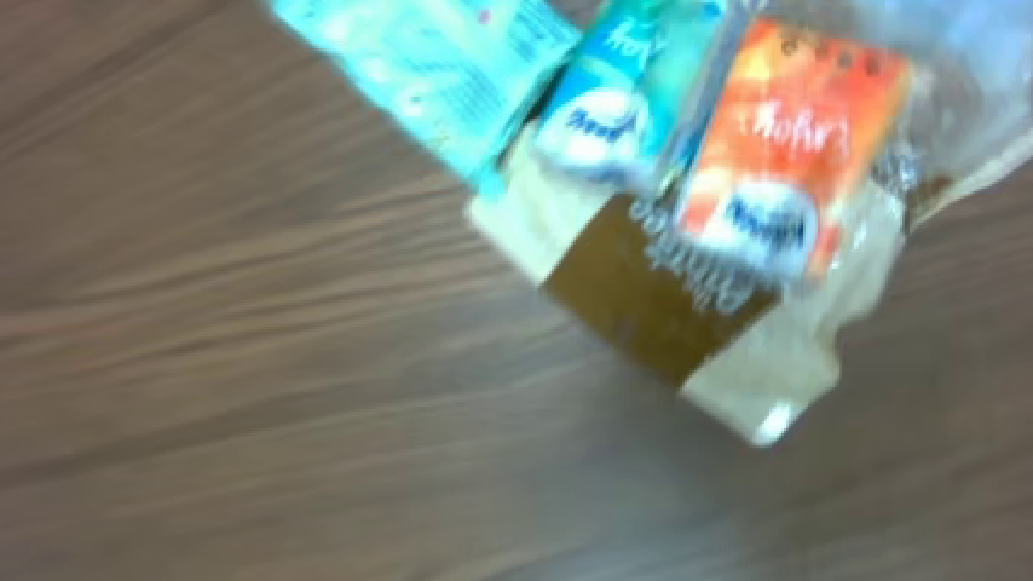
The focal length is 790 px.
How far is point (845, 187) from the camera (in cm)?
23.5
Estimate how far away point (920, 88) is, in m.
0.256
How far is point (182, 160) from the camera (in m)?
0.339
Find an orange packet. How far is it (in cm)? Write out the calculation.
Pixel: (814, 93)
Edge pixels: (748, 263), (834, 39)
Span in the image = sqrt((834 - 748)^2 + (263 - 39)^2) = 240 px
Real span: about 7.2 cm
Depth = focal length * real span / span in the image = 790 * 7.2 / 240 = 23.7 cm
